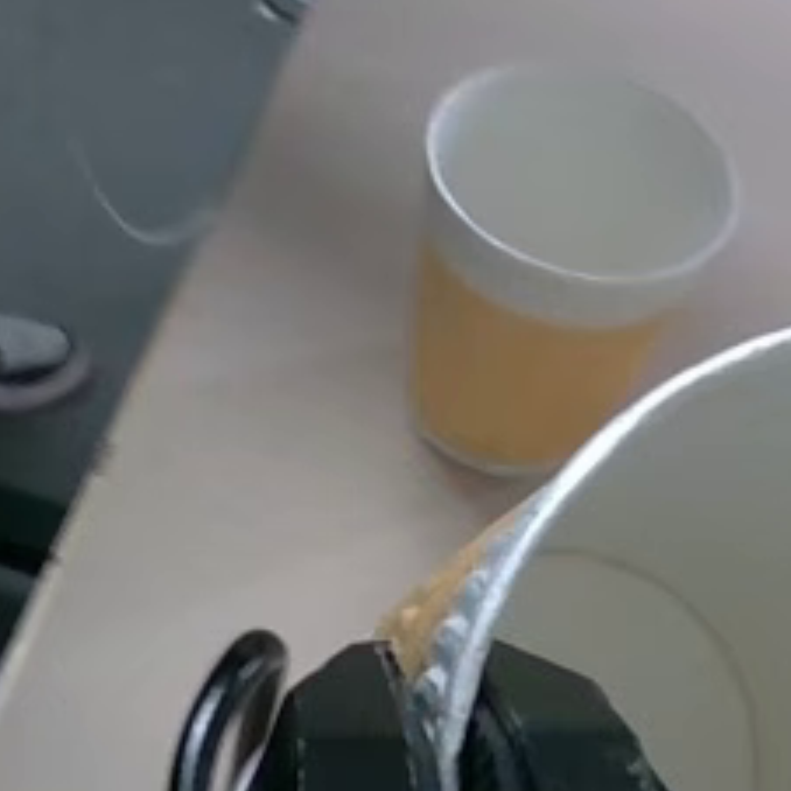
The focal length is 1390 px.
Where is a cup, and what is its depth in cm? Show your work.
Location: (582, 208)
Edges: (421, 261), (689, 283)
Apparent span = sqrt((689 - 421)^2 + (283 - 261)^2) = 269 px
Real span: about 6.1 cm
Distance = focal length * real span / apparent span = 1390 * 6.1 / 269 = 31.5 cm
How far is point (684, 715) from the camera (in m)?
0.153
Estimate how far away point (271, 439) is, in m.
0.368
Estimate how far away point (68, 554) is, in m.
0.342
